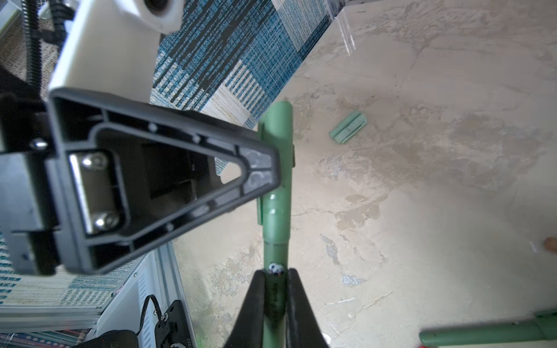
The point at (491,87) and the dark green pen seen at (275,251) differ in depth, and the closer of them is the dark green pen seen at (275,251).
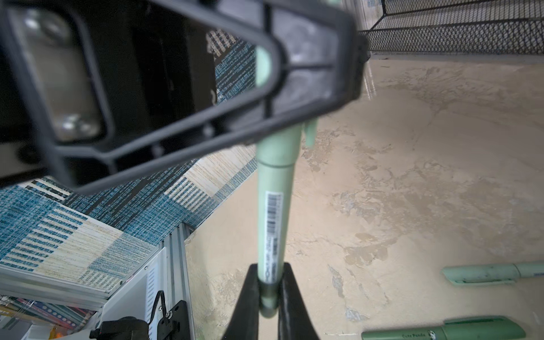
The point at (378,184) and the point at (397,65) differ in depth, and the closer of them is the point at (378,184).
